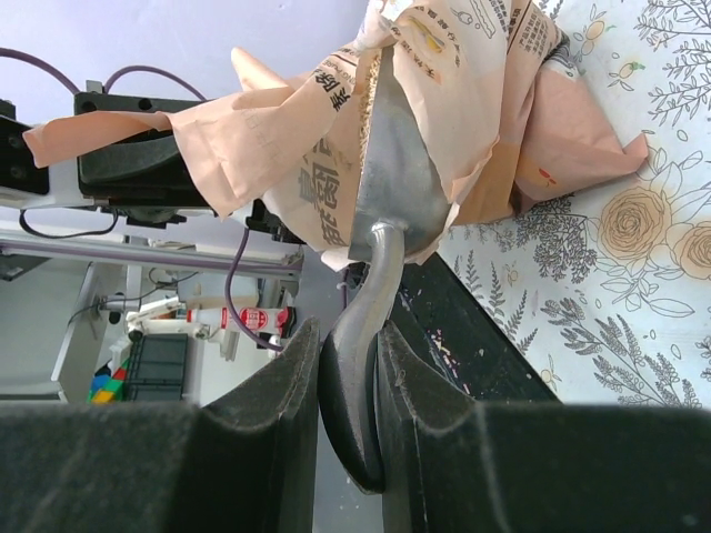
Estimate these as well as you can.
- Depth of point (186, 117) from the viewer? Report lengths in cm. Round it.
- Depth: 22 cm.
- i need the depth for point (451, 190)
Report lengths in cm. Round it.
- The camera is 17 cm from point (451, 190).
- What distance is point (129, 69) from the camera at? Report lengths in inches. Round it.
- Depth: 27 in.
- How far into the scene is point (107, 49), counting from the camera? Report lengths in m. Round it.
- About 0.67 m.
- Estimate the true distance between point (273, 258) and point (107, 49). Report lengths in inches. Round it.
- Around 18 in, point to point.
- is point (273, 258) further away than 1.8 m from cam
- No.
